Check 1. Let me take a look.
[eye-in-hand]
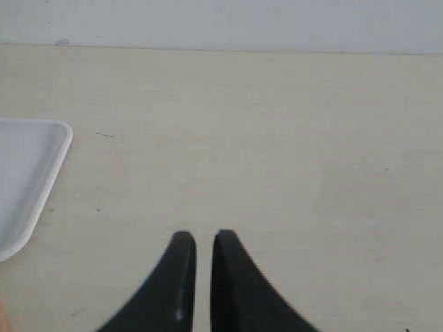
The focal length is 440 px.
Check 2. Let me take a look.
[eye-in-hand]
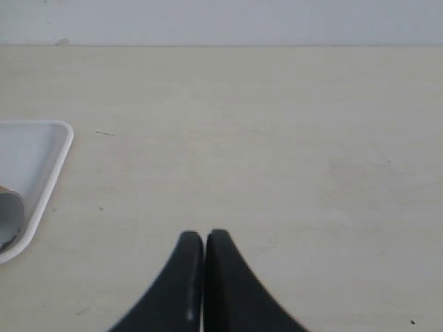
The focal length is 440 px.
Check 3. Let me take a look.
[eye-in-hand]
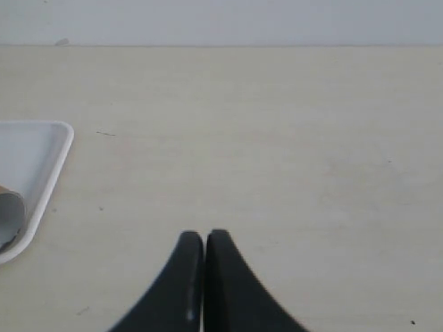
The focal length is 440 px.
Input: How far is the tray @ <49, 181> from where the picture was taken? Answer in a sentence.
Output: The tray @ <49, 181> sits 15.7 inches from the camera.
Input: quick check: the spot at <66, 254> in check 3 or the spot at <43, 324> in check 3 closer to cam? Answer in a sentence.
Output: Looking at the spot at <66, 254> in check 3 and the spot at <43, 324> in check 3, the camera sits closer to the spot at <43, 324> in check 3.
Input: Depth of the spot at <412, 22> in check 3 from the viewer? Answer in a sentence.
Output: The estimated depth of the spot at <412, 22> in check 3 from the camera is 24.8 inches.
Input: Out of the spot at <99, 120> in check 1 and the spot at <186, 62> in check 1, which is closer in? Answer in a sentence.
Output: Between the spot at <186, 62> in check 1 and the spot at <99, 120> in check 1, the nearer to the camera turns out to be the spot at <99, 120> in check 1.
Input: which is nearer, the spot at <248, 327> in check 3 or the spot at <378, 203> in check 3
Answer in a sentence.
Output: In the comparison between the spot at <248, 327> in check 3 and the spot at <378, 203> in check 3, the closer to the camera is the spot at <248, 327> in check 3.
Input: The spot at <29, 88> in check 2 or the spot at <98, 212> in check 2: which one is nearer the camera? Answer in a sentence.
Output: Of the spot at <29, 88> in check 2 and the spot at <98, 212> in check 2, the lower depth value goes to the spot at <98, 212> in check 2.
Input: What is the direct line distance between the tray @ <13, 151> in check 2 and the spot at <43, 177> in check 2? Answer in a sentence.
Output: The straight-line distance between the tray @ <13, 151> in check 2 and the spot at <43, 177> in check 2 is 2.3 inches.
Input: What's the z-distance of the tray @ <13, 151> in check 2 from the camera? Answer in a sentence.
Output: The depth of the tray @ <13, 151> in check 2 is 17.3 inches.
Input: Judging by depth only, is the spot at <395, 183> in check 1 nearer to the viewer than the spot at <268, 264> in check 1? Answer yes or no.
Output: no
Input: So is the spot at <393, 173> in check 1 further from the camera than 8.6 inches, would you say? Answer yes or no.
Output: yes
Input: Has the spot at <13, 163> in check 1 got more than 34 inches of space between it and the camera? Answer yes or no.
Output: no
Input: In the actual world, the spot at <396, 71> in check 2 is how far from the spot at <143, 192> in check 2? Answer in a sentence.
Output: The real-world distance between the spot at <396, 71> in check 2 and the spot at <143, 192> in check 2 is approximately 15.5 inches.
